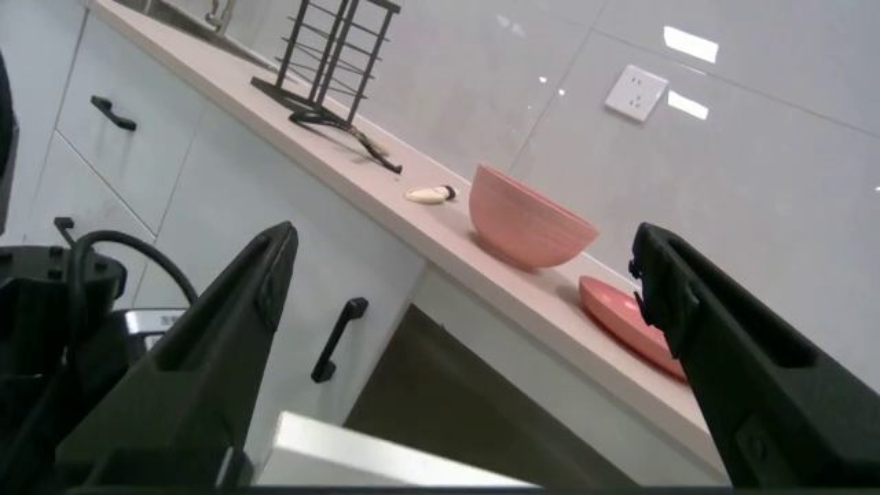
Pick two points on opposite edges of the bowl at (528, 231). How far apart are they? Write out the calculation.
Actual size ~ 12.2 cm
Opposite edges: (470, 198), (572, 256)
Size in the image = sqrt((572 - 470)**2 + (256 - 198)**2) = 117 px
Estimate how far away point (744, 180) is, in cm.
76.0
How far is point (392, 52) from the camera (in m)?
1.175
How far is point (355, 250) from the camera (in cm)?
44.3
